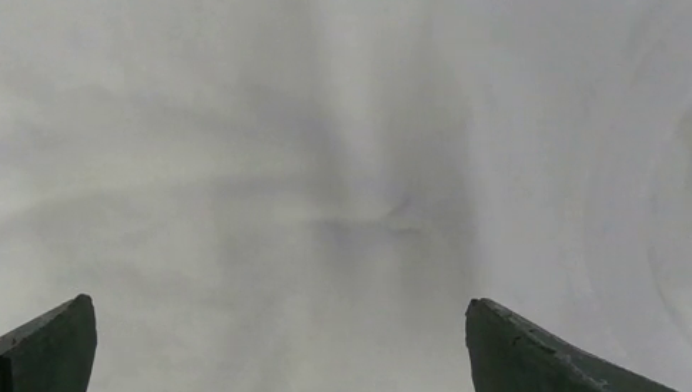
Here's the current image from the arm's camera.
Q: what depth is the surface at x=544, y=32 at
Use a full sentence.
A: From the lens, the surface at x=544, y=32 is about 20.7 cm away.
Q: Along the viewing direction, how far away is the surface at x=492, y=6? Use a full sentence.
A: The surface at x=492, y=6 lies at roughly 20.9 cm from the camera.
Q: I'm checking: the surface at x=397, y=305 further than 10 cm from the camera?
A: Yes.
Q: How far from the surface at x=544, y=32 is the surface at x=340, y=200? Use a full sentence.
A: The direct distance between the surface at x=340, y=200 and the surface at x=544, y=32 works out to 8.6 cm.
